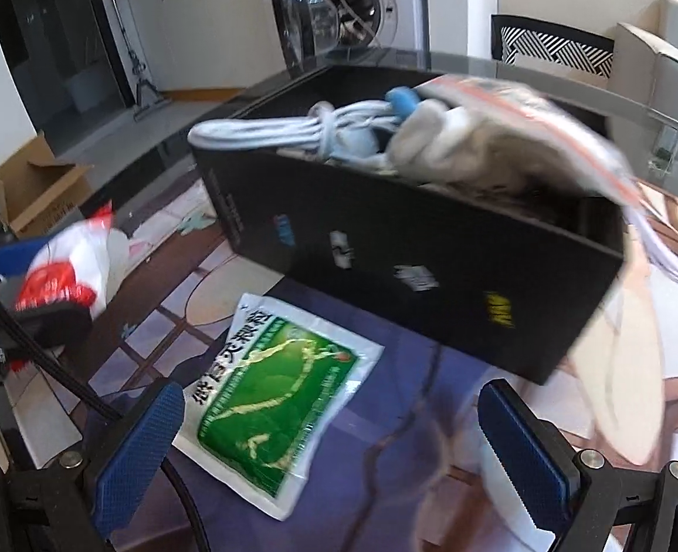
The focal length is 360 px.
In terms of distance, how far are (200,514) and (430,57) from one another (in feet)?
1.966

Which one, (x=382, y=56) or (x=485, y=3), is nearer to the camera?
(x=382, y=56)

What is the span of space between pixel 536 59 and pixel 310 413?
1.626m

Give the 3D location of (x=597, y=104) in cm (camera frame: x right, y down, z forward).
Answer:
(36.3, -24.1, 36.6)

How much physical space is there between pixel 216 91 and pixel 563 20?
1724 millimetres

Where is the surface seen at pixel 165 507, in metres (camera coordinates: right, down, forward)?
(-0.068, 0.091, 0.109)

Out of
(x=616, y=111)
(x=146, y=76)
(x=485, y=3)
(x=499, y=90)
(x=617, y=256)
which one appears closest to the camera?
(x=617, y=256)

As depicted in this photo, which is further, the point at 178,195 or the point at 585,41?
the point at 585,41

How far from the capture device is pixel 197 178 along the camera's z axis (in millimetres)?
272

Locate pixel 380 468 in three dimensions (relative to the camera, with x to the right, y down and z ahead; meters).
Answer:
(0.015, 0.069, 0.116)

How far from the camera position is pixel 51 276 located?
111 millimetres

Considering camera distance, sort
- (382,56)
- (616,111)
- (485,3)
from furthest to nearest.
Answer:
1. (485,3)
2. (382,56)
3. (616,111)

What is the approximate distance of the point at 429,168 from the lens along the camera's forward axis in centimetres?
14.0

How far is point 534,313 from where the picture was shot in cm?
10.6

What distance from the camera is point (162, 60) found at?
1.684 meters

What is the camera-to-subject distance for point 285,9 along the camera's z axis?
1.005 m

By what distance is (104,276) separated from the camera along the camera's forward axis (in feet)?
0.427

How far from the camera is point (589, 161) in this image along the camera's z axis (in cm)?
8.3

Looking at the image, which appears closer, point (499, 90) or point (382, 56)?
point (499, 90)

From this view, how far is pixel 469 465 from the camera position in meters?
0.112

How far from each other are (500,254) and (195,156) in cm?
13.6

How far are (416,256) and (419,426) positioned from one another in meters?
0.063

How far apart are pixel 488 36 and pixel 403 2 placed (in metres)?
0.452
